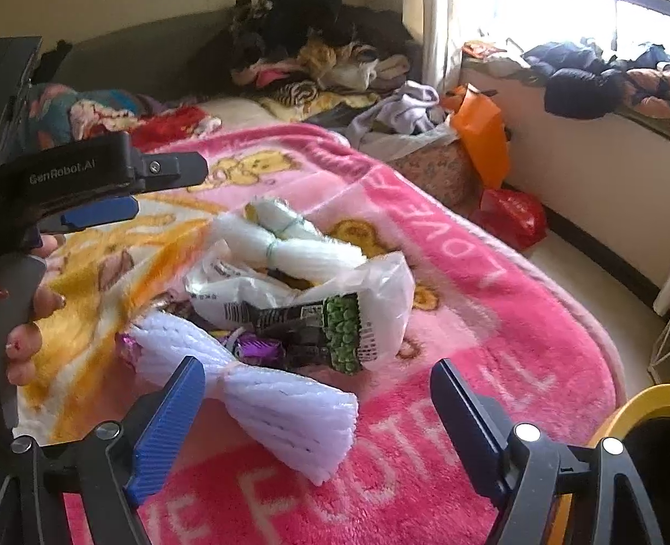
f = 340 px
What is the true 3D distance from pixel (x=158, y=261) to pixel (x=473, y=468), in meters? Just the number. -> 0.325
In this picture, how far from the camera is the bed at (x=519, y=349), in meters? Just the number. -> 0.243
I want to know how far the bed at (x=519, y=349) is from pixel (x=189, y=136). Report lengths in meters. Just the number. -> 0.952
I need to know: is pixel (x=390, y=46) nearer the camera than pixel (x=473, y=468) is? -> no
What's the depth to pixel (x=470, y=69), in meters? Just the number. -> 1.443
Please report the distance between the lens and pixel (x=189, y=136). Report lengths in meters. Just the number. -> 0.850
